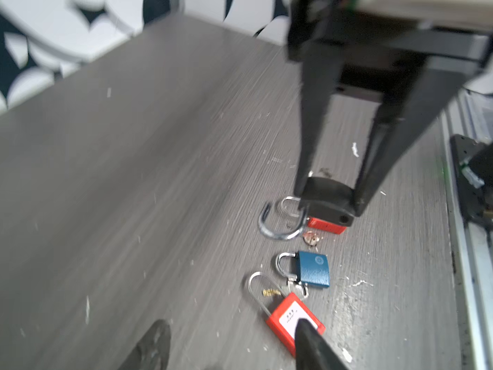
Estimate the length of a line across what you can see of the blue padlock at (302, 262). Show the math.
Physical size: about 3.5 cm
Edge pixels: (301, 282), (304, 251)
Apparent size = sqrt((304 - 301)^2 + (282 - 251)^2) = 31 px
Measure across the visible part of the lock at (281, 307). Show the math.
Physical size: about 4.1 cm
Edge pixels: (265, 321), (296, 296)
Apparent size = sqrt((296 - 265)^2 + (321 - 296)^2) = 40 px
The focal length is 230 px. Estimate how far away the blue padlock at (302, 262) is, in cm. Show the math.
Distance from the camera = focal length * physical size / apparent size = 230 * 3.5 / 31 = 26.0 cm
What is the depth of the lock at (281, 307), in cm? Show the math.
Distance from the camera = focal length * physical size / apparent size = 230 * 4.1 / 40 = 23.6 cm
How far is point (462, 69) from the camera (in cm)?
10.1
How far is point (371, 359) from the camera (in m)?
0.242
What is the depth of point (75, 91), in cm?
43.0
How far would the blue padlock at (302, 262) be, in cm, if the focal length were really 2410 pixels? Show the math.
Distance from the camera = focal length * physical size / apparent size = 2410 * 3.5 / 31 = 272.1 cm
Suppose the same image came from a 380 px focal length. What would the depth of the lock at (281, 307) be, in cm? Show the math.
Distance from the camera = focal length * physical size / apparent size = 380 * 4.1 / 40 = 38.9 cm
